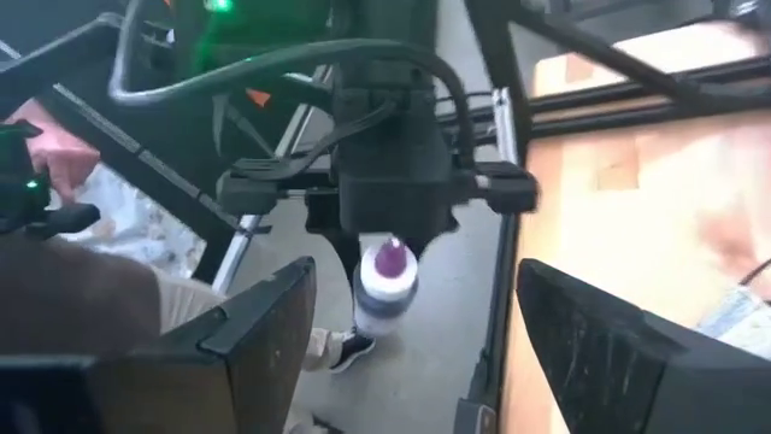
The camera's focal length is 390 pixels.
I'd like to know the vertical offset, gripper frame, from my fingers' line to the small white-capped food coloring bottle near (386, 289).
Down 1.9 inches.
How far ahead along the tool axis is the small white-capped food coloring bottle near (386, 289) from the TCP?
Approximately 3.1 inches.
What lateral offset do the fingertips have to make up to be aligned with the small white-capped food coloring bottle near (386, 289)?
Left 0.4 inches.
